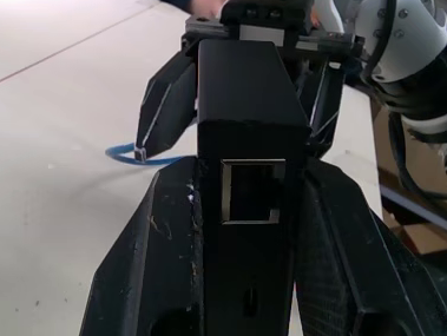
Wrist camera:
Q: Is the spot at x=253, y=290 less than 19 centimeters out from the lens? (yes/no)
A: Yes.
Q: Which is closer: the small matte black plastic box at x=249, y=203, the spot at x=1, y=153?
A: The small matte black plastic box at x=249, y=203.
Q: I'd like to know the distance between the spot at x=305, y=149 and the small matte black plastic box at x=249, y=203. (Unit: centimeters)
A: 1.5 centimeters.
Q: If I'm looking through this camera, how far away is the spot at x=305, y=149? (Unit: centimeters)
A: 8.6 centimeters.
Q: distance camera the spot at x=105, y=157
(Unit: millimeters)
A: 359 millimeters.
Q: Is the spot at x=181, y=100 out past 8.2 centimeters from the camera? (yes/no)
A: Yes.
